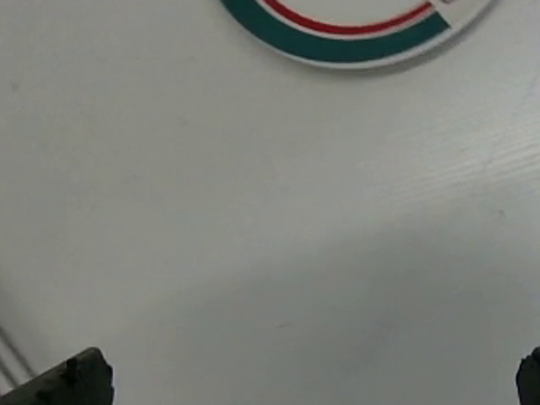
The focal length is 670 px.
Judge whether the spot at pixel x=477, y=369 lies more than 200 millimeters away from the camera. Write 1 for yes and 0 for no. 1
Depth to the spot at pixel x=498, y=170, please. Approximately 38.5 centimeters.
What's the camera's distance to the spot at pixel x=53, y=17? Approximately 47.6 centimeters.
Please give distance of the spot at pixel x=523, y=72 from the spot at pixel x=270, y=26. Approximately 15.2 centimeters.
